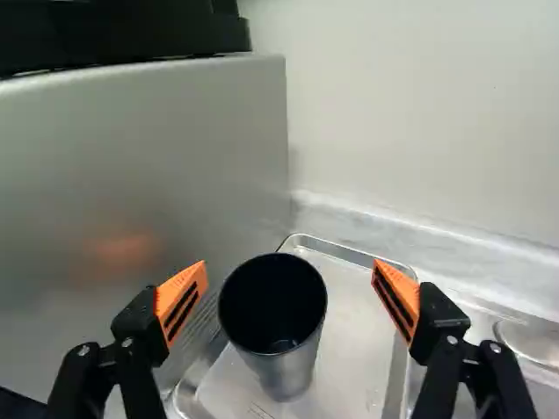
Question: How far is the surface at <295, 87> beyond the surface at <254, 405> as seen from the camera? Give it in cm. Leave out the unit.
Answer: 11.6

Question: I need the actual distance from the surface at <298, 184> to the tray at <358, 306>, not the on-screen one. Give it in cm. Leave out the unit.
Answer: 25.5

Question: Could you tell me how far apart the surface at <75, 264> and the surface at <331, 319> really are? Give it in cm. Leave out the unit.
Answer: 30.8

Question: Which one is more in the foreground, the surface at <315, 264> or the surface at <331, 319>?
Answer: surface at <331, 319>

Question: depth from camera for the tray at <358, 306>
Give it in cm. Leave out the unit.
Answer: 32.6

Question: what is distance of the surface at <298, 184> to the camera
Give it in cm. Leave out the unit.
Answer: 44.9

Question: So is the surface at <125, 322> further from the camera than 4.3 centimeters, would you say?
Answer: Yes

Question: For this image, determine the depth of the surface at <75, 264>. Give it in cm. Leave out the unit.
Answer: 12.9

